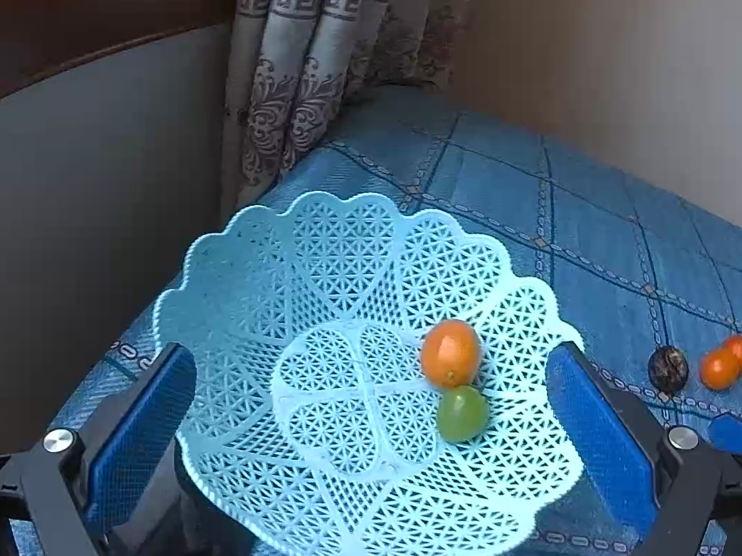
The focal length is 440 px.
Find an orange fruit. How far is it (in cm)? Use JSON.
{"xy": [452, 351], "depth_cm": 22.0}
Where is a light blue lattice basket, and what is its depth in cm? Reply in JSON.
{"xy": [302, 312], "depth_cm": 25.4}
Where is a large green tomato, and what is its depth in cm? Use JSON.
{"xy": [464, 412], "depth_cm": 20.3}
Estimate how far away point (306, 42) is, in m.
0.323
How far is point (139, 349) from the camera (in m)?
0.208
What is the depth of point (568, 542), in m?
0.170
